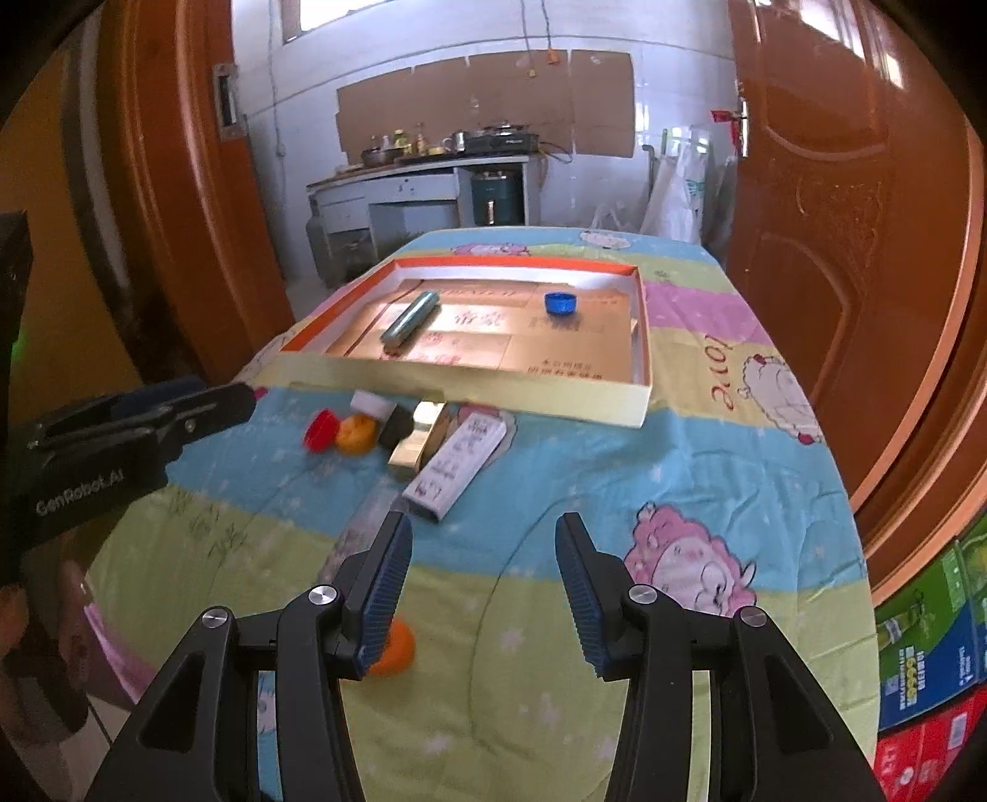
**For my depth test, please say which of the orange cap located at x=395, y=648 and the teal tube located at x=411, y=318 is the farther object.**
teal tube

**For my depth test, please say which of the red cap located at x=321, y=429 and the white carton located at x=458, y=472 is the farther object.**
red cap

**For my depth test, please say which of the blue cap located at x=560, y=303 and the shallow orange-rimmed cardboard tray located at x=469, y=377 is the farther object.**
blue cap

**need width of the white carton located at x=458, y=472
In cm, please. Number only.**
2.7

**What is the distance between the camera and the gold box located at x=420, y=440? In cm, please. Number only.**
22.7

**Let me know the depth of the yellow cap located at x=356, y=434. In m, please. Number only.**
0.243

